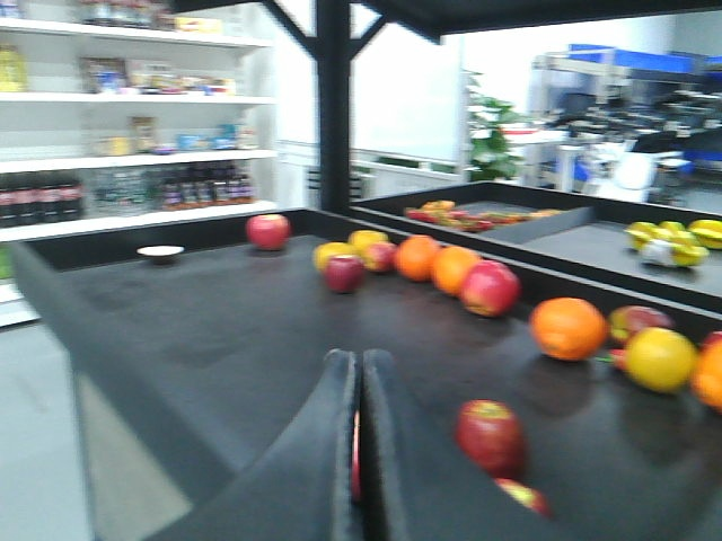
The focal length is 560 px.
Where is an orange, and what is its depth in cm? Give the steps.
Pixel: (568, 327)
Edges: (568, 298), (568, 360)
Apparent size = 360 - 298 = 62 px
Actual size ~ 8.7 cm
Depth = focal length * actual size / apparent size = 560 * 8.7 / 62 = 78.6 cm
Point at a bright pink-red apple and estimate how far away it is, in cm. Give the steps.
Pixel: (490, 292)
Edges: (466, 275), (514, 303)
Apparent size = sqrt((514 - 466)**2 + (303 - 275)**2) = 56 px
Actual size ~ 9.1 cm
Depth = focal length * actual size / apparent size = 560 * 9.1 / 56 = 91.0 cm
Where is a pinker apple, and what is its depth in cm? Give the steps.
Pixel: (490, 436)
Edges: (456, 436), (525, 441)
Apparent size = sqrt((525 - 456)**2 + (441 - 436)**2) = 69 px
Actual size ~ 6.2 cm
Depth = focal length * actual size / apparent size = 560 * 6.2 / 69 = 50.3 cm
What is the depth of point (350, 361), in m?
0.116
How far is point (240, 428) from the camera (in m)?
0.621
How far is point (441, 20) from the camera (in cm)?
157.4
